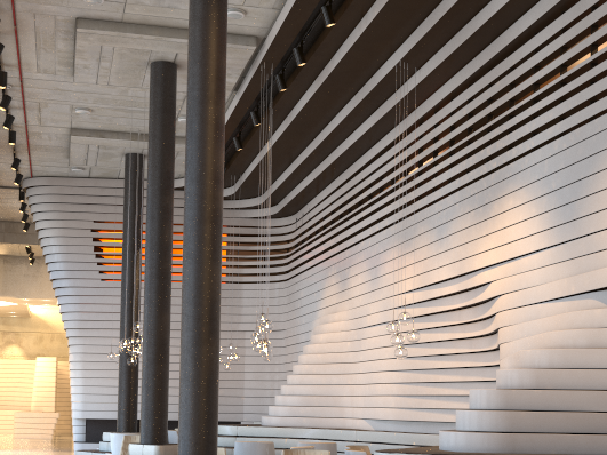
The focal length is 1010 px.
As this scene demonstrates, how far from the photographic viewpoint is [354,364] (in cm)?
1614

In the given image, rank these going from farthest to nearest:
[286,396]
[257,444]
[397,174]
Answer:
[286,396] → [397,174] → [257,444]

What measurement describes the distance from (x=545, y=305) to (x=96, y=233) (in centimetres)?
1405

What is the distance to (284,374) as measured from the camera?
21.2 m

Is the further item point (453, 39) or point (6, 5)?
point (6, 5)

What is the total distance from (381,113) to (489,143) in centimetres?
312

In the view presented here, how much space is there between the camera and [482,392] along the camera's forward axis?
839 centimetres

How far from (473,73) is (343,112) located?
139 inches

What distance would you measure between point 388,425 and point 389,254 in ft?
8.38

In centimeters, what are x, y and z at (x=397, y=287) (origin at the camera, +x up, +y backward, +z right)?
(-86, -1445, 135)

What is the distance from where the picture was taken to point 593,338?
8.60 metres

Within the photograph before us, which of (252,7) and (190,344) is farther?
(252,7)

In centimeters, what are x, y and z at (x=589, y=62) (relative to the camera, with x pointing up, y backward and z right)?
(153, -962, 267)

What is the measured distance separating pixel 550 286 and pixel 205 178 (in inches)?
138

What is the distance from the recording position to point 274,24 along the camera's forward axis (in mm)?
13187

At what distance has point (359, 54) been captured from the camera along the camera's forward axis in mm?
13222

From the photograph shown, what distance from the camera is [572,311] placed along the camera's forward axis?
30.8ft

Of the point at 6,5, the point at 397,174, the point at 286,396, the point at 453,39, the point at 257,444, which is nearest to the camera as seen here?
the point at 453,39

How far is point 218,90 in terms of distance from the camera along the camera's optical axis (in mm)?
9844

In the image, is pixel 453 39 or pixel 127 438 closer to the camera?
pixel 453 39

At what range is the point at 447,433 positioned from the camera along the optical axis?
27.2ft

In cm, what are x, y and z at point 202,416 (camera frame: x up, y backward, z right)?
(-176, -925, -94)

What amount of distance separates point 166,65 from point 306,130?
3.25 metres
